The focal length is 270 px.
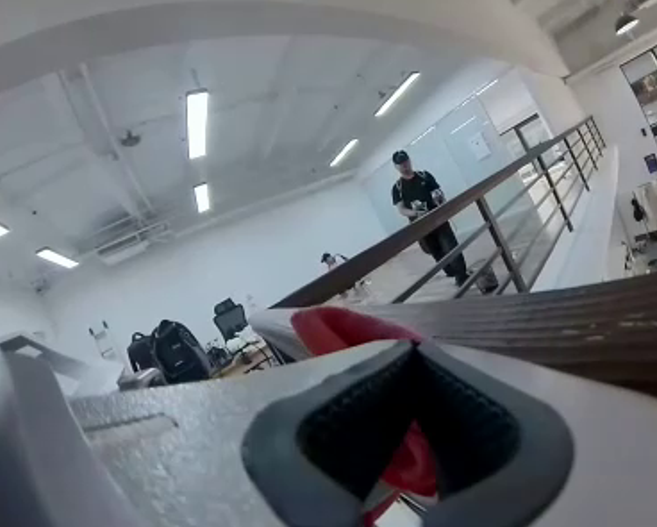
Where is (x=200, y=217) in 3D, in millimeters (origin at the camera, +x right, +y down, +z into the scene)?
(-2659, -867, 5631)

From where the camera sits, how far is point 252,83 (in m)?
3.290

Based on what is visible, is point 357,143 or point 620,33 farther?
point 357,143

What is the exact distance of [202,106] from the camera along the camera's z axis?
2.203 meters

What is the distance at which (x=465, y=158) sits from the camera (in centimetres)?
409.4

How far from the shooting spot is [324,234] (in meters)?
6.558

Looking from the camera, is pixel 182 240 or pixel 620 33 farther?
pixel 182 240

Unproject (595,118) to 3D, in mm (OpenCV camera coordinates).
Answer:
(5779, -3092, 3448)

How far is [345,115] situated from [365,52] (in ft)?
5.895

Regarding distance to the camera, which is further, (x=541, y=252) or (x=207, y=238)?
(x=207, y=238)

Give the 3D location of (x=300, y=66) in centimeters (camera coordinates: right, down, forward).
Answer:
(-55.3, -268.3, 327.4)

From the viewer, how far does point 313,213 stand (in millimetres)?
6526

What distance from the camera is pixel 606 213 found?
1.835 meters

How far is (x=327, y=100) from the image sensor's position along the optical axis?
14.554 ft

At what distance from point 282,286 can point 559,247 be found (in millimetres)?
5381

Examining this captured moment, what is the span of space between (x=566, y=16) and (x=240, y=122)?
6707 mm

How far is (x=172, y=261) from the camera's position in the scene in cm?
548.2

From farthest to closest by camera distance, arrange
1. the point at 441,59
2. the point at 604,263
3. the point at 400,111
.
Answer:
the point at 400,111, the point at 441,59, the point at 604,263

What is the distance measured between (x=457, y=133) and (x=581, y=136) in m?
2.151

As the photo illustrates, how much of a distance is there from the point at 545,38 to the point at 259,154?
6.384 metres

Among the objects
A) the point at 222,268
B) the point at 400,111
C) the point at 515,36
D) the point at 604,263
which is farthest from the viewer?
the point at 222,268

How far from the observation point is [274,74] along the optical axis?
3.242 metres

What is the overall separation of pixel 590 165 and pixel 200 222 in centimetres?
735.1
